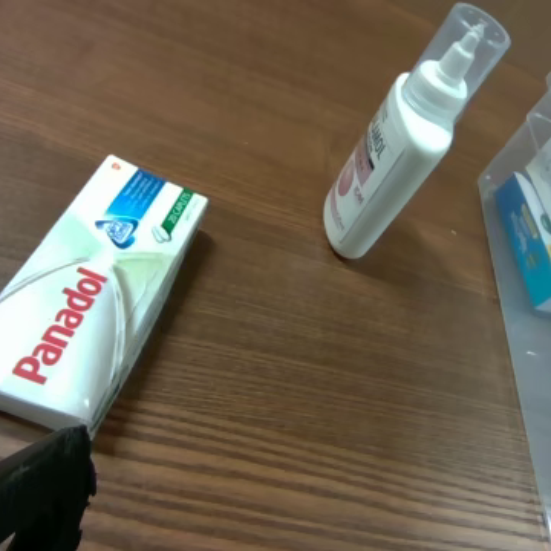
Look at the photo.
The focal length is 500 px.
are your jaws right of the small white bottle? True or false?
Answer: false
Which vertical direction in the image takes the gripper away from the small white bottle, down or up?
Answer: down
